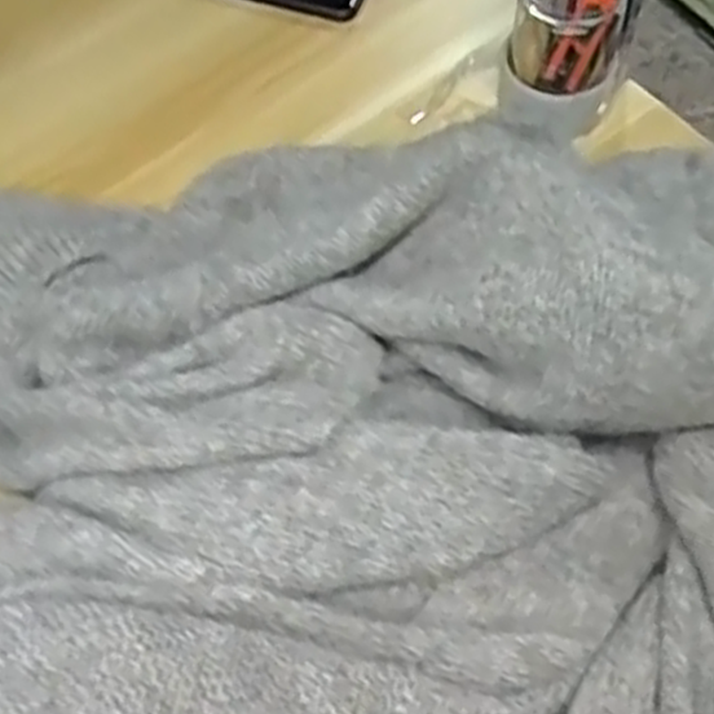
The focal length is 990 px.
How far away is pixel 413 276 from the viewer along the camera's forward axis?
1.867ft

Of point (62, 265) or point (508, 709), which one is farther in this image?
point (62, 265)

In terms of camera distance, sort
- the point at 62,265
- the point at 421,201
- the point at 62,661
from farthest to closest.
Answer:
the point at 62,265, the point at 421,201, the point at 62,661

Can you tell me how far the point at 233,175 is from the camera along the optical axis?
0.70 m

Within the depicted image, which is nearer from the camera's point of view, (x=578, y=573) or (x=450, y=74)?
(x=578, y=573)

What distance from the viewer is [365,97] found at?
79.5 centimetres

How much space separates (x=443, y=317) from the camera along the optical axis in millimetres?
518

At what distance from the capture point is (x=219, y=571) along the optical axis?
0.46 metres

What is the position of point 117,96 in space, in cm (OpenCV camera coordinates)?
(-20.0, -21.7, 83.1)

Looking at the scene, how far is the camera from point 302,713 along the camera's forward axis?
0.42m

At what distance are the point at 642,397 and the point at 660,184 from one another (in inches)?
9.30

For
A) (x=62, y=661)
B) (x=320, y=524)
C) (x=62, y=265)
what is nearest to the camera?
(x=62, y=661)

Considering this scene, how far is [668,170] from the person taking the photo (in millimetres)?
690

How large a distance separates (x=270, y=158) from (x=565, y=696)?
418 mm

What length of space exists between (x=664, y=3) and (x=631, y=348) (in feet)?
4.48

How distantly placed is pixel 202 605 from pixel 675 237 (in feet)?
0.97

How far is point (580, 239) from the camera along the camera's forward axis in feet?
1.63

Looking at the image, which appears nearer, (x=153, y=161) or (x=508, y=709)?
(x=508, y=709)

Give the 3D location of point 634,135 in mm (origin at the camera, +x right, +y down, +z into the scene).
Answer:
(208, -167, 752)

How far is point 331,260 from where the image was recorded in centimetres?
54.9

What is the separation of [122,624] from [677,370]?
0.954 ft

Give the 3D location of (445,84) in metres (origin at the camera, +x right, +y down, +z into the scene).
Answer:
(0.068, -0.208, 0.766)

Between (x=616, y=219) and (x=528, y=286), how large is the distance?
0.06 metres
